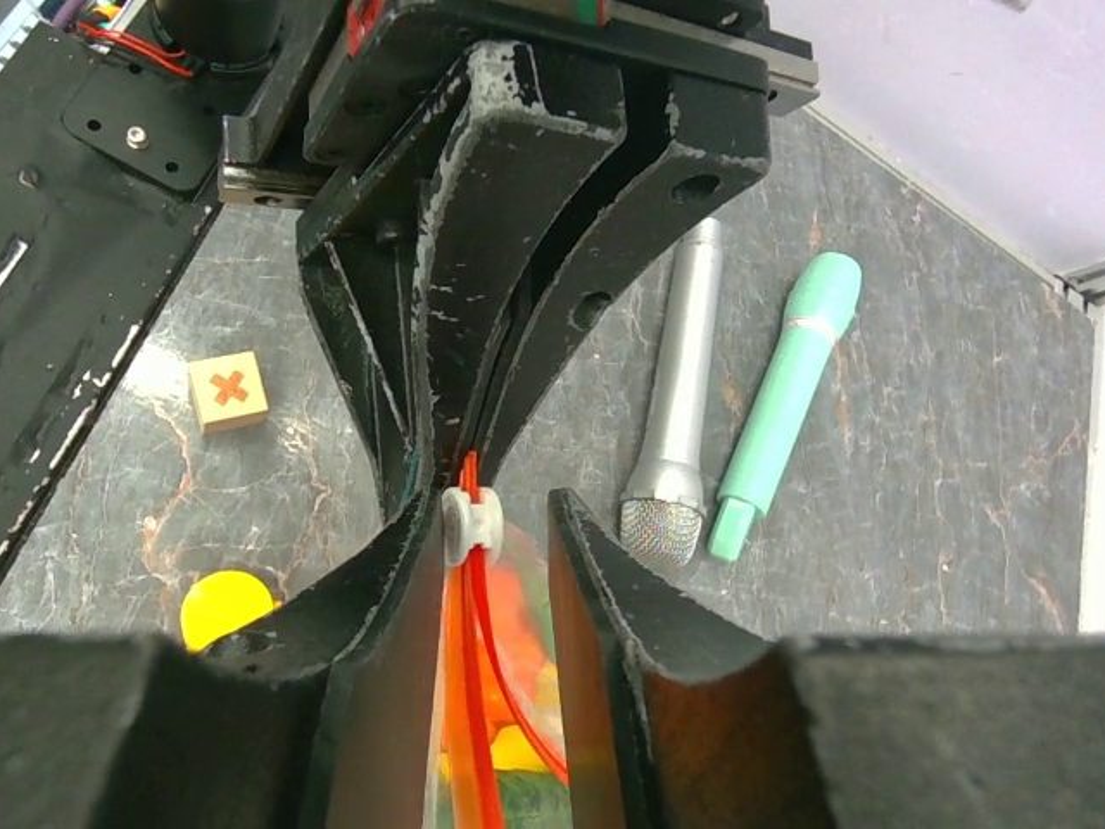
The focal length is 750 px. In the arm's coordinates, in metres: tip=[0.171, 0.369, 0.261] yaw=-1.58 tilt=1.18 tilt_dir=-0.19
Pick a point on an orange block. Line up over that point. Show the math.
Orange block: at (225, 379)
Spot straight below the gripper: (487, 503)
Gap right in the image ≈ -0.042 m
Gap up in the image ≈ 0.083 m
Image right, in the arm's axes = (cos(yaw), sin(yaw)) = (cos(-1.58), sin(-1.58)) = (-0.009, -1.000)
Image up, in the arm's axes = (-sin(yaw), cos(yaw)) = (1.000, -0.009)
Move = gap right * image right + gap up * image up = -0.042 * (-0.009, -1.000) + 0.083 * (1.000, -0.009) = (0.083, 0.041) m
Goal = tip + move = (0.171, 0.369) + (0.083, 0.041) = (0.254, 0.410) m
Distance to move = sqrt(0.083^2 + 0.041^2) = 0.093 m
Already lined up (within 0.02 m)? 0.093 >= 0.02, so no
